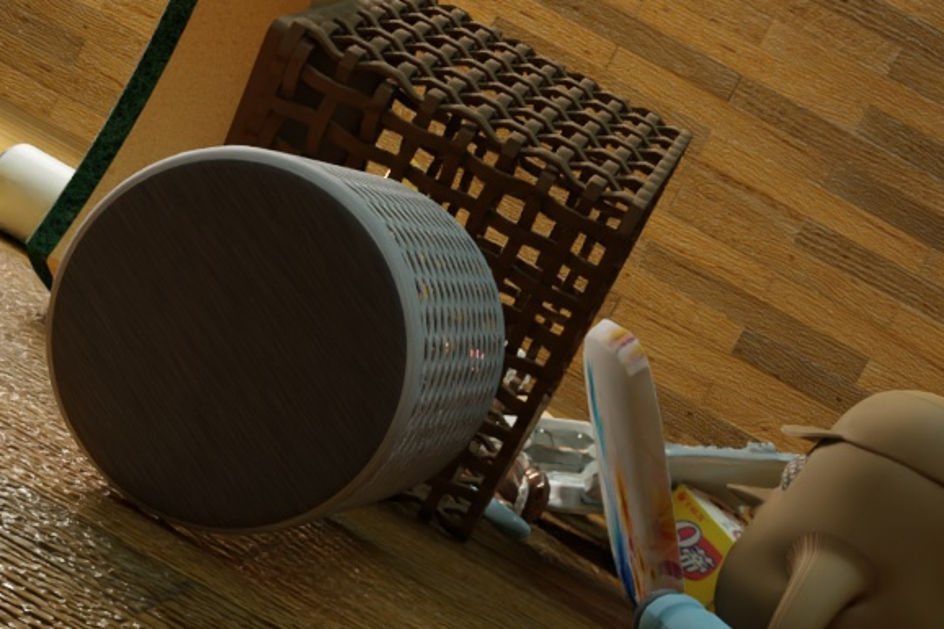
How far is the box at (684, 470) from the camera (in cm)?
111.5
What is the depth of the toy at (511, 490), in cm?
106.3
